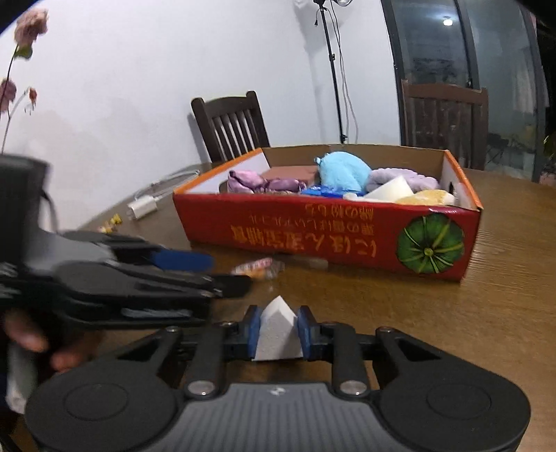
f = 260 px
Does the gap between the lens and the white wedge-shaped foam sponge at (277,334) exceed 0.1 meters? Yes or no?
yes

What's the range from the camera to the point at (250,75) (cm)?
Estimated at 101.6 centimeters.

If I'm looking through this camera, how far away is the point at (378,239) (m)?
Approximately 0.202 meters.

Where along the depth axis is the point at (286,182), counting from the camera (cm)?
The depth is 33.8 centimeters.

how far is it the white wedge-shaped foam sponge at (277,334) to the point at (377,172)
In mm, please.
My estimate is 278 millimeters.

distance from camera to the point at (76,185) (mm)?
504 millimeters, roughly.

